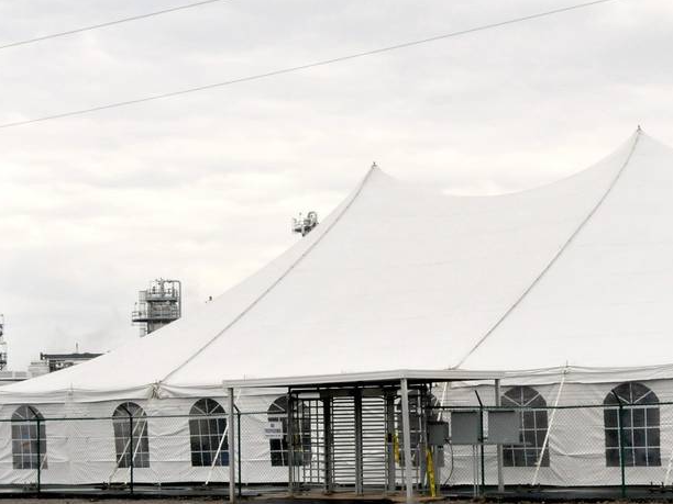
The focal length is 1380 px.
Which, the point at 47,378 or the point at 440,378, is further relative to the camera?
the point at 47,378

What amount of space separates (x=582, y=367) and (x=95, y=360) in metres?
11.6

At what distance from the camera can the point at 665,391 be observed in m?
21.9

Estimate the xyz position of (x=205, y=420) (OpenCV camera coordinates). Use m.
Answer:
(-2.46, 3.15, 25.87)

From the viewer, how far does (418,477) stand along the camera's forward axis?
2285 cm

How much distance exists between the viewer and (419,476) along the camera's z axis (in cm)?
2260

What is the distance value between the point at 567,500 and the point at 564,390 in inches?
94.4

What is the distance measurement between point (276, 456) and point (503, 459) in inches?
180

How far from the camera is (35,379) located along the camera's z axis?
2945 centimetres

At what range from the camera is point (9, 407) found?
2802 centimetres

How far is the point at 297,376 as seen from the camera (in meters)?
24.0

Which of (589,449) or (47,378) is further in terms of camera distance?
(47,378)

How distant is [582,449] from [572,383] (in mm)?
1091

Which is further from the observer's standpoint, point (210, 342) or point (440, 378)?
point (210, 342)

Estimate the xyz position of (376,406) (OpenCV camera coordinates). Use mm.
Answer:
(700, 2704, 24100)

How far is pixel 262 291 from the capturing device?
2886 centimetres

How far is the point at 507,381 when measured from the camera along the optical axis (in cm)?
2287

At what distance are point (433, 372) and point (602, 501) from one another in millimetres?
3166

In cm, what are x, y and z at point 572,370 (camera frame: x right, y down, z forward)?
(382, 192, 2240)

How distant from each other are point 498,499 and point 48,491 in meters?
9.54

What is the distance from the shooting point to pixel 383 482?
23547 millimetres
